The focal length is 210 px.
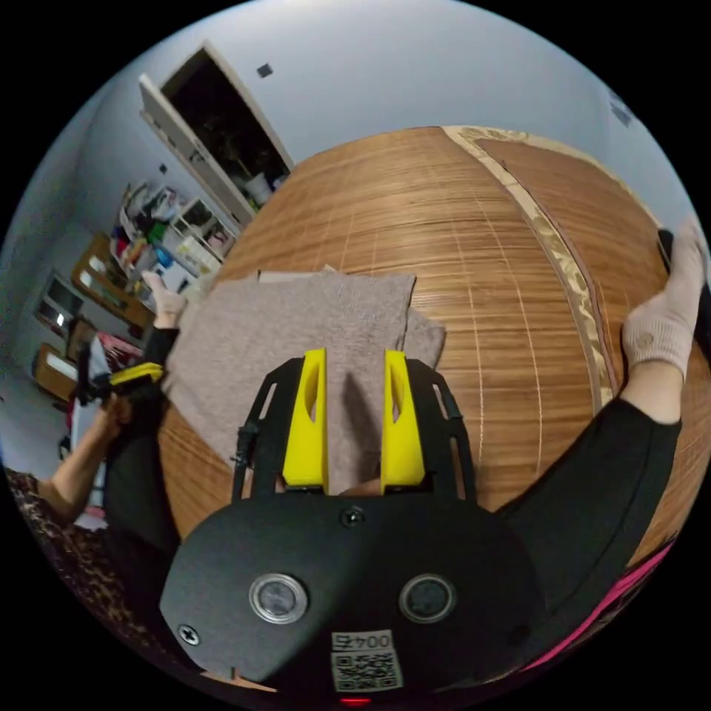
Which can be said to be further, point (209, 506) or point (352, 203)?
point (352, 203)

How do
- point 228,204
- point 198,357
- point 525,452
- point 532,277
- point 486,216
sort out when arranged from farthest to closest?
point 228,204
point 198,357
point 486,216
point 532,277
point 525,452

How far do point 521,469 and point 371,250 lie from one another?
40.8cm

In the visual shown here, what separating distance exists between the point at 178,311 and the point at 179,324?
0.060 meters

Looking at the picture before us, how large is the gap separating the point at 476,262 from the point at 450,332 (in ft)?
0.444

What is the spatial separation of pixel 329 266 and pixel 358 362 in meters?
0.214

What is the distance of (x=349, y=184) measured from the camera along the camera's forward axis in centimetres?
52.7

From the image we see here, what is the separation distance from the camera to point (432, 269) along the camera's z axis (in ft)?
0.969

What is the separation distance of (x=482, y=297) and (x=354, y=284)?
19.6 cm

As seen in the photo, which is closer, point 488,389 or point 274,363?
point 488,389

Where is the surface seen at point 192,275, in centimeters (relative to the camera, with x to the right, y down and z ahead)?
(-226.1, -114.6, 212.3)

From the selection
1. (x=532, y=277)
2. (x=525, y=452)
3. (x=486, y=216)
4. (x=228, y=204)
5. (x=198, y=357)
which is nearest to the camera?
(x=525, y=452)

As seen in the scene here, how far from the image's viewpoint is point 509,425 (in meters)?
0.186

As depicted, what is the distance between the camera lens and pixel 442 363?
23.9 cm

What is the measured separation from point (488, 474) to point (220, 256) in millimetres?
3137

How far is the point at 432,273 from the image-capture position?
29.1 cm

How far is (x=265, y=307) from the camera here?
0.385 metres

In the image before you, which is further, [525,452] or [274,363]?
[274,363]

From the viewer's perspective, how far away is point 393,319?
0.269 meters

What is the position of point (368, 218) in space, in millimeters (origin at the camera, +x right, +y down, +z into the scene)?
(22, -319, 405)

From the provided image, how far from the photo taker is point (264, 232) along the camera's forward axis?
58.0cm

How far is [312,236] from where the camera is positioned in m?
0.454

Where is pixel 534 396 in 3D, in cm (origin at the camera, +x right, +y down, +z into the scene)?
(20.1, 4.2, 18.4)
